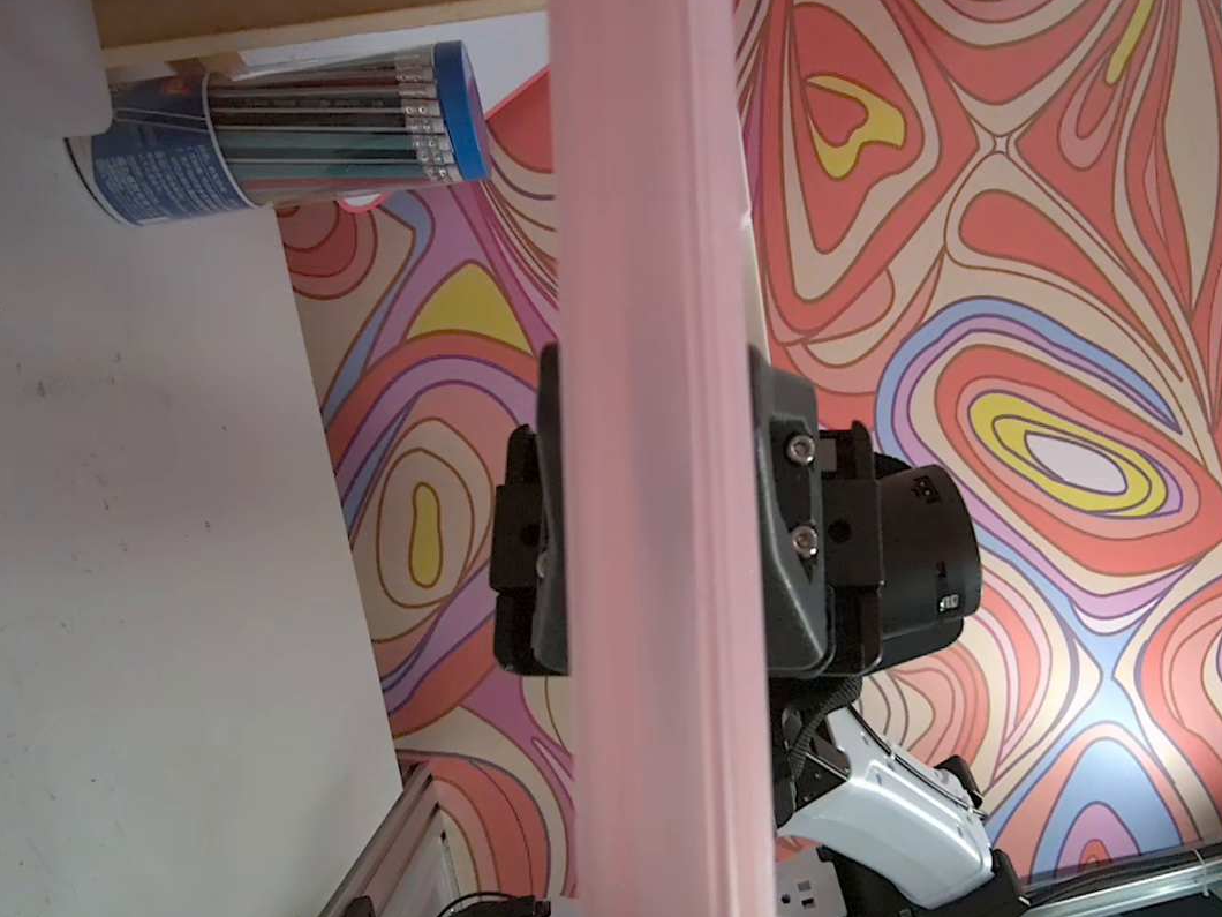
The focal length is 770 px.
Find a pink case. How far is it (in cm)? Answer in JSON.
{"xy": [654, 459], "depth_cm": 7.1}
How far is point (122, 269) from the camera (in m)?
0.42
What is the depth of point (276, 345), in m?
0.59
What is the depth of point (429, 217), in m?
0.72
